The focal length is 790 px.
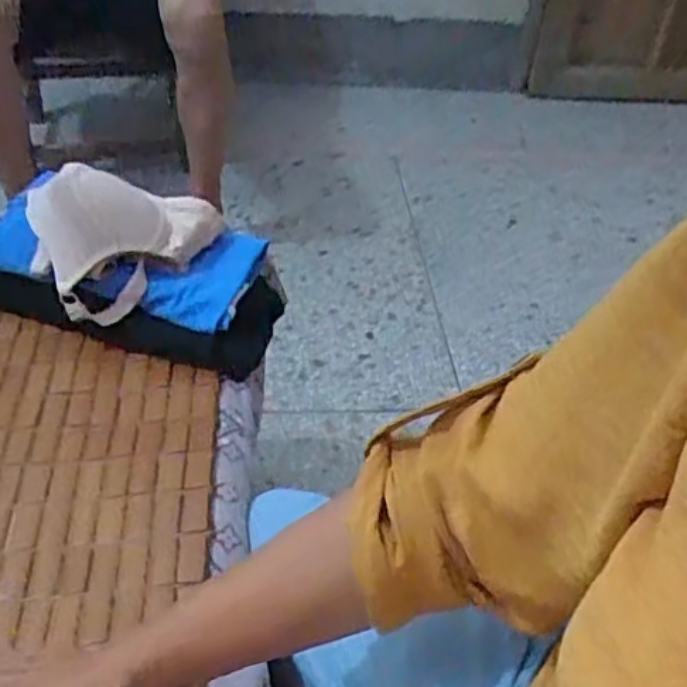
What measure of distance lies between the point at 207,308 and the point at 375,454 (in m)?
0.388

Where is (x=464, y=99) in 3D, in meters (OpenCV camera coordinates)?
(0.348, -0.697, 2.315)

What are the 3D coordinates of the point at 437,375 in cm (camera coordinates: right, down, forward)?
(17.1, 5.8, 142.9)

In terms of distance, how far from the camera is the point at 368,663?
491 millimetres

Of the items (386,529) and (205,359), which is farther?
(205,359)

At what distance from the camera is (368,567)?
383mm

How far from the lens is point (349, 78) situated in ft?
7.435

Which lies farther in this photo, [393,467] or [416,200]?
[416,200]

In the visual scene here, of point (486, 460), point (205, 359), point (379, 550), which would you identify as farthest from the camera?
point (205, 359)

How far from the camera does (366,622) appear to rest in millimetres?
429

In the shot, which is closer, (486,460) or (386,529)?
(486,460)

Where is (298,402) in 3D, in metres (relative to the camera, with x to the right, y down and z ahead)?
(-0.076, 0.102, 1.358)

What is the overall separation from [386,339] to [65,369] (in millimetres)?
839

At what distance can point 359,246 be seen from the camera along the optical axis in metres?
1.750

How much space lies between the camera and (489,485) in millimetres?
342

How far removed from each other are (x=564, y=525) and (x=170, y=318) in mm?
508

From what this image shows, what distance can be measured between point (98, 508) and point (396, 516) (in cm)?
31.9

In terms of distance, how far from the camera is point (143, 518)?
606mm

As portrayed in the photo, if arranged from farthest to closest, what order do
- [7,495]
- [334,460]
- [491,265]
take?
[491,265], [334,460], [7,495]

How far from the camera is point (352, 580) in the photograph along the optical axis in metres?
0.421

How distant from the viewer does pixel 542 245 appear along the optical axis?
1818 mm

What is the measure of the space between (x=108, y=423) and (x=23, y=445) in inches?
2.75

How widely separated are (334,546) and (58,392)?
39.0 cm
